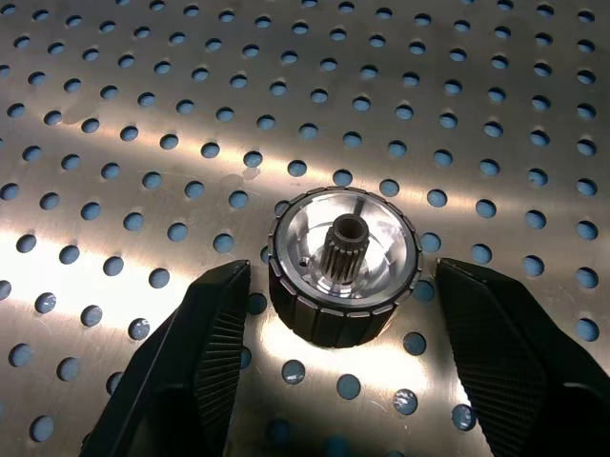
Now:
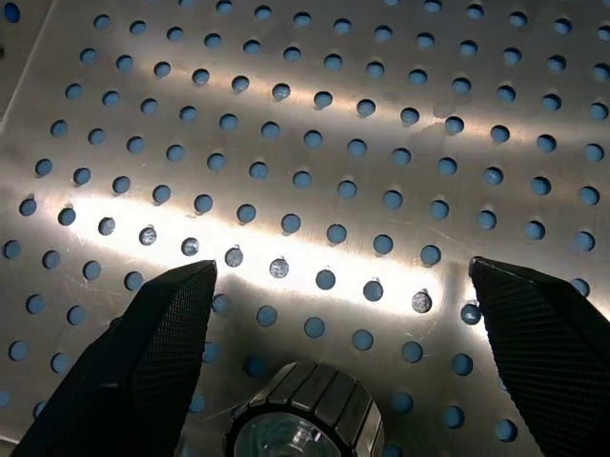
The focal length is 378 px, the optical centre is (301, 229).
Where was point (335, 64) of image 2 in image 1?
[132, 135]
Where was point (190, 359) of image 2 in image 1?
on the gripper
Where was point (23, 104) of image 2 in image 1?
out of view
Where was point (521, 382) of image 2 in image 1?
on the gripper
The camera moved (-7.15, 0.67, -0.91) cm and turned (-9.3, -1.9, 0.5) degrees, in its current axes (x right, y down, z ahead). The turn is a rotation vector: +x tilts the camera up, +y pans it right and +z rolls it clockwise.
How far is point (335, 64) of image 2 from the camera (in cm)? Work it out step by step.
Match in image 1: (132, 135)
Lens distortion: small
Without the rotation = (132, 135) rotated by (9.3, 1.9, -0.5) degrees = (137, 70)
Parallax in x = 137 - 335 = -198 px
Pixels from centre = 137 - 301 = -164 px
Depth = (focal length * move right - pixels from centre * move ahead) / parallax = (378 * (-7.15) - (-164) * (-0.91)) / (-198) = (-2702.7 - 149.24) / (-198) = -2851.94 / (-198) = 14.4 cm
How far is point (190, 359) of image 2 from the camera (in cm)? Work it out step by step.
Match in image 1: it moves with the camera, so can't triangulate
Depth by eye: about 8.0 cm
